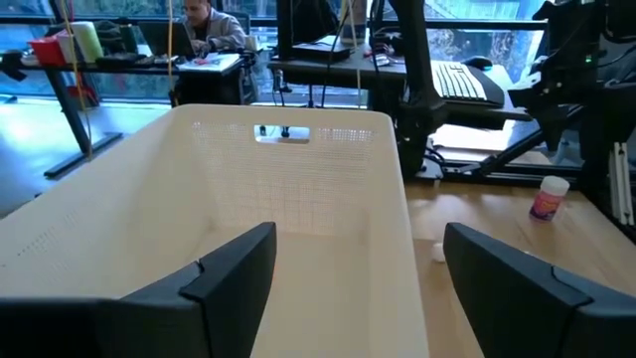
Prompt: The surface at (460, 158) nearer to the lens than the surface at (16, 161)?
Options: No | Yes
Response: Yes

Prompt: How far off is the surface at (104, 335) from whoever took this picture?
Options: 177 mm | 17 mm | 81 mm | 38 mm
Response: 38 mm

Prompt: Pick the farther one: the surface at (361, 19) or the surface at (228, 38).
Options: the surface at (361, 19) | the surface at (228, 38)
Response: the surface at (228, 38)

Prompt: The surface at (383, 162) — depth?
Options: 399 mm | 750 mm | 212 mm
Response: 399 mm

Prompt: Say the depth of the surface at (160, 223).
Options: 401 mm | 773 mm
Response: 401 mm

